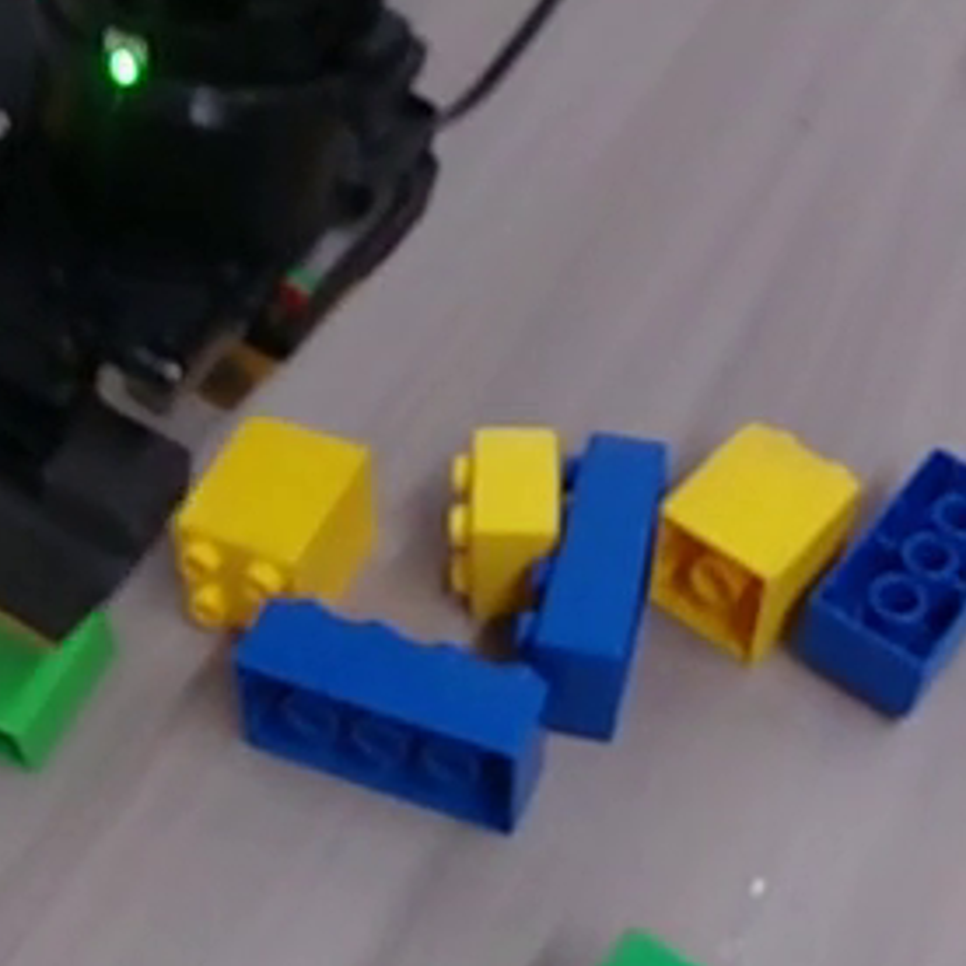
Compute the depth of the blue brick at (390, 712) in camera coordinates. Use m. About 0.292 m.
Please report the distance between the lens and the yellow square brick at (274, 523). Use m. About 0.330 m.
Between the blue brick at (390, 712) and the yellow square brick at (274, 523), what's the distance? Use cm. About 5.8 cm.
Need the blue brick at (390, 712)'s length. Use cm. About 6.5 cm.
